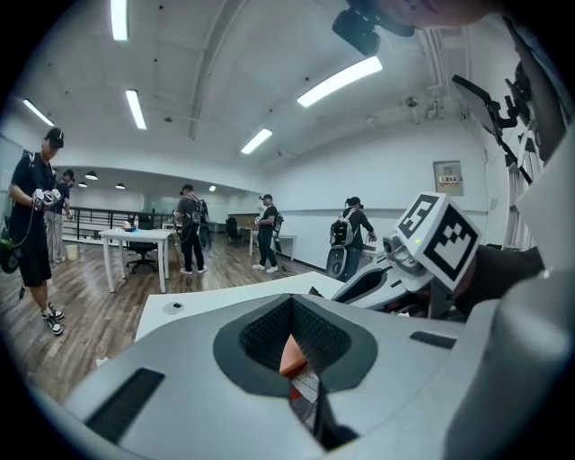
Check the photo: how much farther is point (262,149) than point (318,170)?
Answer:
With point (318,170) set to zero depth, point (262,149) sits at 0.56m.
Distance, point (285,245) to point (318,170)?
Answer:
Measured in 3D, the distance from point (285,245) to point (318,170) is 2.30m.
Which is farther from the spot the photo was taken from, point (249,190) or point (317,245)?
Answer:
Seen from the camera, of point (249,190) and point (317,245) the further one is point (249,190).
